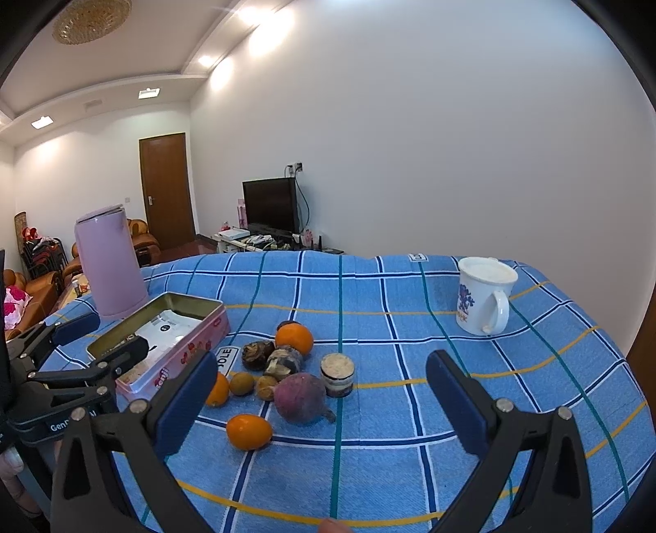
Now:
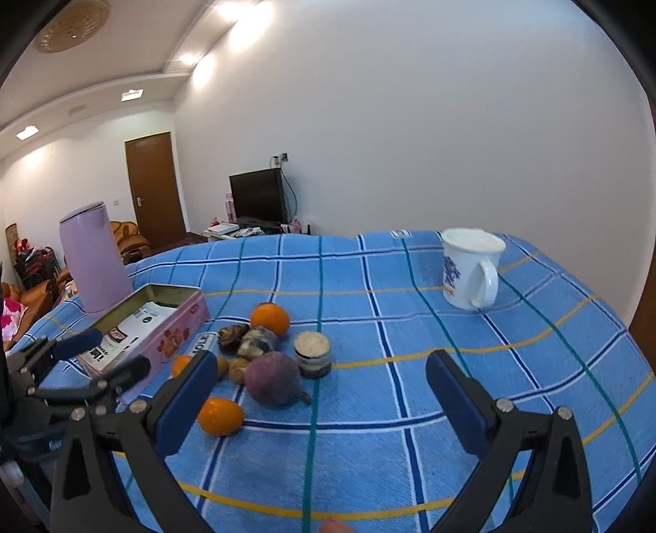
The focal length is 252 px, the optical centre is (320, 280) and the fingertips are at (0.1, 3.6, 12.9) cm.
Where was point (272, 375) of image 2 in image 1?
[302, 396]
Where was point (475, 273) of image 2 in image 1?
[488, 302]
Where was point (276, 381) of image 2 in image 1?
[306, 401]
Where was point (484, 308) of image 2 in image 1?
[494, 334]
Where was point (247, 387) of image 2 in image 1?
[275, 404]
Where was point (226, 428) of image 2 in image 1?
[254, 443]
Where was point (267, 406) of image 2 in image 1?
[295, 423]
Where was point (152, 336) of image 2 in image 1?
[176, 349]
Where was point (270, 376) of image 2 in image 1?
[301, 396]
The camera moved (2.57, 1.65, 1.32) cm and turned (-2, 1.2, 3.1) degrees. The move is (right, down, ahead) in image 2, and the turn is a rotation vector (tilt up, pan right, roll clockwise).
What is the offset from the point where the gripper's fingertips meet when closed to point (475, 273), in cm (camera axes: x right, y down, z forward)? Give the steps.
Same point in image 1: (488, 302)
Lens distortion: too large to triangulate
Depth ≈ 28.4 cm
Right of the camera ≈ 20.3 cm
Down from the camera ≈ -0.9 cm
Offset = (right, down, depth) − fingertips = (20.3, -0.9, 28.4) − (0.1, 3.6, 12.9) = (20.2, -4.5, 15.5) cm
Between the fingers? no
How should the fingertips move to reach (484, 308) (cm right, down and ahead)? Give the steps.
Same point in image 1: (494, 334)
Lens distortion: too large to triangulate
Depth ≈ 27.9 cm
Right of the camera ≈ 21.5 cm
Down from the camera ≈ 3.6 cm
Offset = (right, down, depth) − fingertips = (21.5, 3.6, 27.9) − (0.1, 3.6, 12.9) = (21.4, 0.0, 15.0) cm
Between the fingers? no
